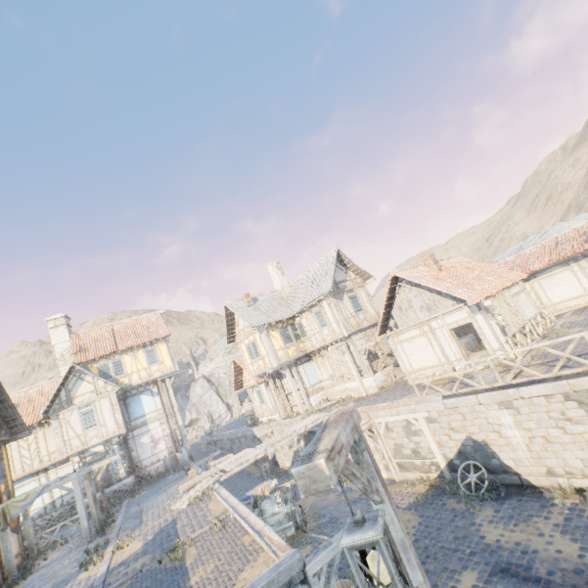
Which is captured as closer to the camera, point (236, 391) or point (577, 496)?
point (577, 496)

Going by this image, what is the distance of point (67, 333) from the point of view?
84.2 ft

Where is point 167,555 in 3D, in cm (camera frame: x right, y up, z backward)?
(-380, -788, -960)

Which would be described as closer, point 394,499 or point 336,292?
point 394,499

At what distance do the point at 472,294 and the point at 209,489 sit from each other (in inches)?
591

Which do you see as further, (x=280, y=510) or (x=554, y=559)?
(x=280, y=510)

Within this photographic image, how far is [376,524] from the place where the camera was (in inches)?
81.3

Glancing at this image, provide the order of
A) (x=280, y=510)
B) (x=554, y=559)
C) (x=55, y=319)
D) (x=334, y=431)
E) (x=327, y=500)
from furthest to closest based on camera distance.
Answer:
(x=55, y=319)
(x=327, y=500)
(x=280, y=510)
(x=554, y=559)
(x=334, y=431)

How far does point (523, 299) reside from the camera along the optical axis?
17.0 m

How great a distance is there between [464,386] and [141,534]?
46.8 feet

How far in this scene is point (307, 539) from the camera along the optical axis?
13.4 metres

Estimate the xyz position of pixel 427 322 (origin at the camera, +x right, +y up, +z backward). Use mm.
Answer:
(7004, -1512, -16534)

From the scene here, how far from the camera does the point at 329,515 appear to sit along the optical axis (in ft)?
48.7

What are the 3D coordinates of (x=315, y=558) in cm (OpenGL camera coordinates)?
(47, -573, -692)

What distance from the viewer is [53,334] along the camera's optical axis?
2531 cm

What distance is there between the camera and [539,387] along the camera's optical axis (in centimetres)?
1012

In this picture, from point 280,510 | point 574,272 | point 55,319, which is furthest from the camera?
point 55,319

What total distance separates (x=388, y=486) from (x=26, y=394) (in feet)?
87.1

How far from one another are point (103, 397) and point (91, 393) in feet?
3.10

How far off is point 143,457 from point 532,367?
2539cm

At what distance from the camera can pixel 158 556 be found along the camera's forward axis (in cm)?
920

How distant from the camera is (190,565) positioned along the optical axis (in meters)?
8.40

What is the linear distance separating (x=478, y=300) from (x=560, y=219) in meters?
78.7
